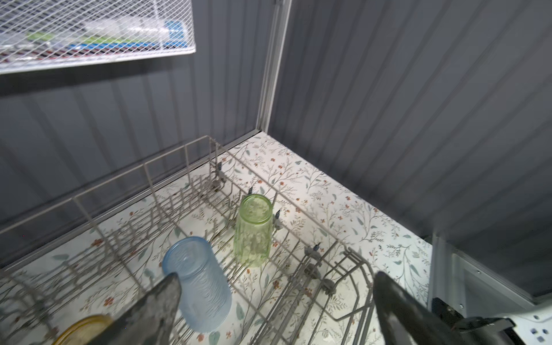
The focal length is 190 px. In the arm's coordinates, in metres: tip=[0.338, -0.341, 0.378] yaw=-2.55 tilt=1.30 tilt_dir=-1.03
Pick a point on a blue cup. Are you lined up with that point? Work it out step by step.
Blue cup: at (205, 295)
Where the gripper would land if it went straight down: below the image
Gap right in the image ~ -0.061 m
Gap up in the image ~ 0.056 m
Image right, in the arm's axes = (cos(yaw), sin(yaw)) = (cos(-2.55), sin(-2.55)) = (-0.830, -0.558)
Image up, in the arm's axes = (-sin(yaw), cos(yaw)) = (0.558, -0.830)
Move = gap right * image right + gap up * image up = -0.061 * (-0.830, -0.558) + 0.056 * (0.558, -0.830) = (0.082, -0.012) m
Goal = tip + move = (0.338, -0.341) + (0.082, -0.012) = (0.420, -0.353) m
Length of the move = sqrt(0.082**2 + (-0.012)**2) = 0.083 m
Lined up (within 0.02 m)? 0.083 >= 0.02, so no
